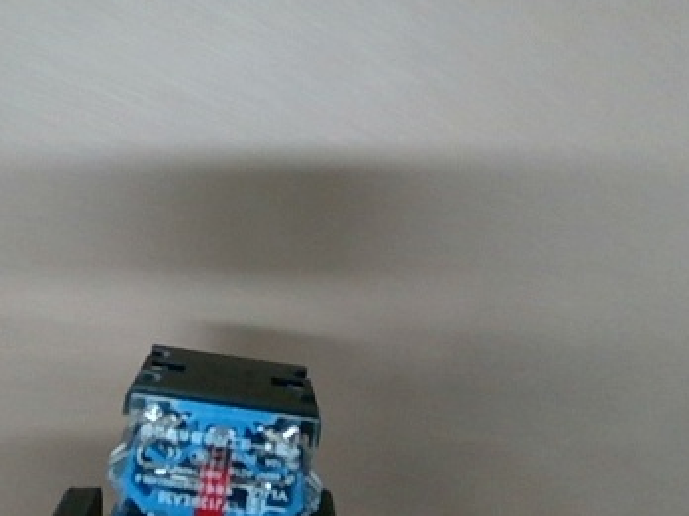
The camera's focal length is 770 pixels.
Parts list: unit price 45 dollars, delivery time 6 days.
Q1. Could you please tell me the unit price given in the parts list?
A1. The unit price is 45 dollars.

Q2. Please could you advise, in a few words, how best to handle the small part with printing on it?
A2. Grip its sides gently, without squeezing hard.

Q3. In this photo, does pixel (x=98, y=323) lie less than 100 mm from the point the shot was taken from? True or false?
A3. false

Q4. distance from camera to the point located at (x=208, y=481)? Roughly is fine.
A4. roughly 133 mm

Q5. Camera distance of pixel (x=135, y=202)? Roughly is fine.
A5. roughly 190 mm

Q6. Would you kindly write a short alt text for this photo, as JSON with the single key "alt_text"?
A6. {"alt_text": "A blocky blue and black part with a red stripe and printed text, near the bottom of a plain greyish view"}

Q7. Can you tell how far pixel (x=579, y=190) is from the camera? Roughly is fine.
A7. roughly 202 mm

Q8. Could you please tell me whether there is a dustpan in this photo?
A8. No, there is no dustpan in view.

